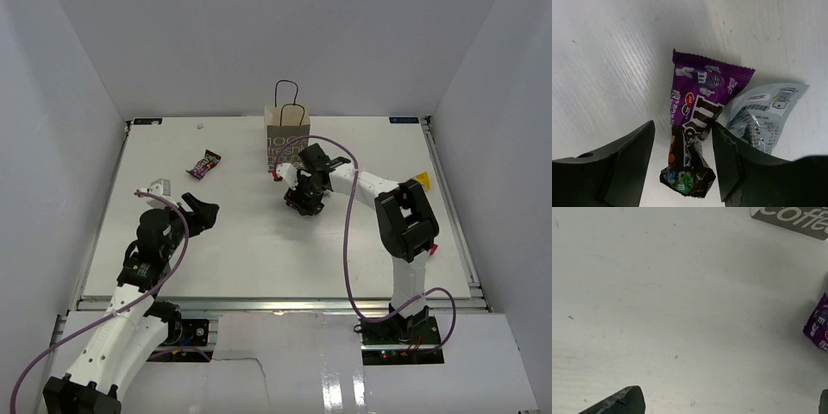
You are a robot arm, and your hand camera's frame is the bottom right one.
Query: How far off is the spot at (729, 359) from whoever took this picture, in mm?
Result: 368 millimeters.
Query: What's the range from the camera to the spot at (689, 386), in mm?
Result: Looks like 336 millimeters.
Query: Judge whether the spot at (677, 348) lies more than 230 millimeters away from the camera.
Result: Yes
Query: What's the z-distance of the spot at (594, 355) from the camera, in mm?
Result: Close to 308 millimeters.
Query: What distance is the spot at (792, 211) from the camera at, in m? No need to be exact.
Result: That's 0.45 meters.
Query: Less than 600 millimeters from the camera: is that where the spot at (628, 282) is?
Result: Yes
